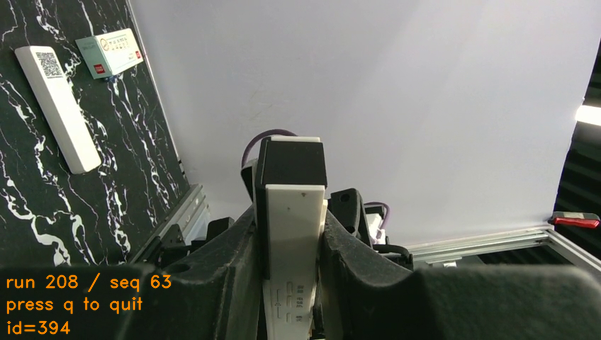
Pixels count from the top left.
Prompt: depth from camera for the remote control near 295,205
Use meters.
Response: 0.099 m

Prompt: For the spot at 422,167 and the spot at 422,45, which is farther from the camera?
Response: the spot at 422,167

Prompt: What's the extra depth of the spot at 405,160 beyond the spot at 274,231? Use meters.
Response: 0.663 m

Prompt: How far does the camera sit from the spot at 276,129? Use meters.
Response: 0.744 m

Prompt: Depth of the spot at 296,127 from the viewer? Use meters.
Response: 0.742 m

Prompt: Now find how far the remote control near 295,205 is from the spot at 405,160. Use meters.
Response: 0.726 m

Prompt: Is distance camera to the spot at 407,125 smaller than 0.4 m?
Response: no

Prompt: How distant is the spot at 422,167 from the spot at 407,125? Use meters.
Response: 0.123 m

